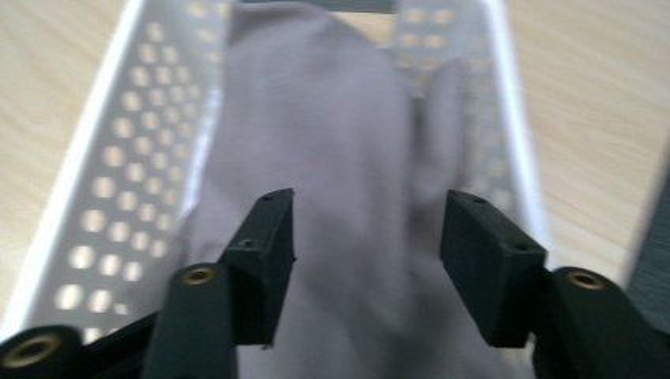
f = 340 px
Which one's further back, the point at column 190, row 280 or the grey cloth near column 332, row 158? the grey cloth near column 332, row 158
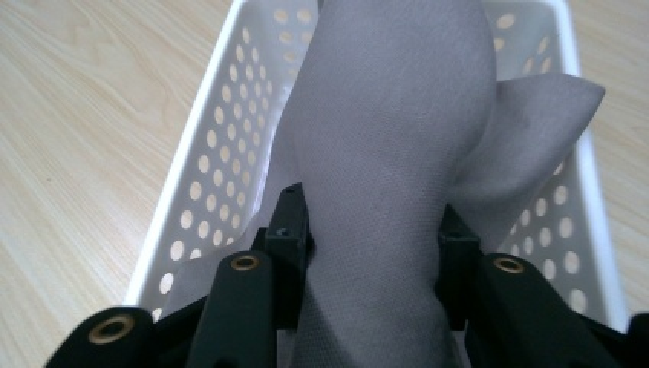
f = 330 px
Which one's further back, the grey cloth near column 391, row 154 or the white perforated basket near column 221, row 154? the white perforated basket
